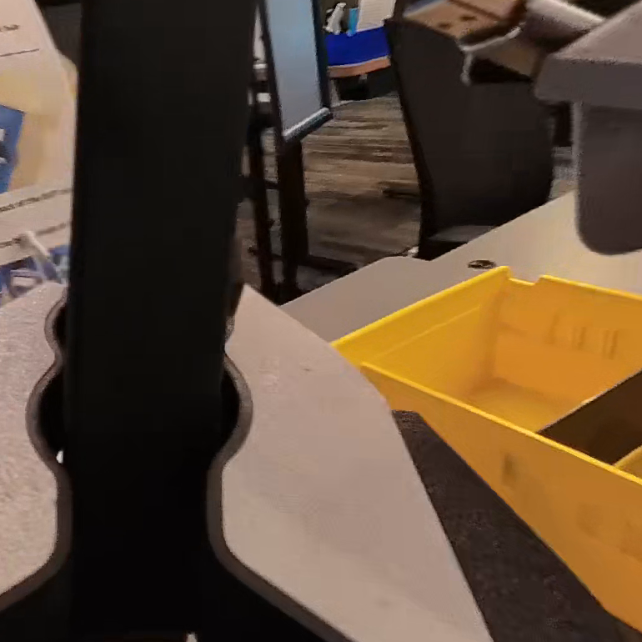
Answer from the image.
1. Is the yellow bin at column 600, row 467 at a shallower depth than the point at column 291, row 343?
No
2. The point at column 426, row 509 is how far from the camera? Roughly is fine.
Approximately 84mm
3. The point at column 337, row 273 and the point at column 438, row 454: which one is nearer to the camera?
The point at column 438, row 454
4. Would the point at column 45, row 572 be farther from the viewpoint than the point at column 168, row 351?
No
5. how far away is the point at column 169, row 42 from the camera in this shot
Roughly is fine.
Approximately 78mm
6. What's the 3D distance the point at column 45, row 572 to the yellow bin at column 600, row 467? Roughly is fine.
Approximately 364mm
